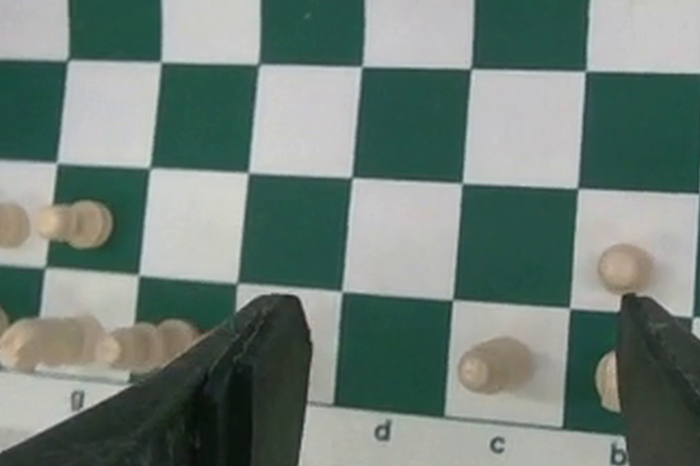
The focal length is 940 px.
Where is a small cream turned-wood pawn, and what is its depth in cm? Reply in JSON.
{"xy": [76, 224], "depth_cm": 30.9}
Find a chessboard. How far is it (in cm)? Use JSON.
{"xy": [421, 16], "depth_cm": 30.8}
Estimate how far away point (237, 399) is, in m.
0.104
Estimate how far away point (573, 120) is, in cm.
29.5
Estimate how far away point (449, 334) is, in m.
0.297
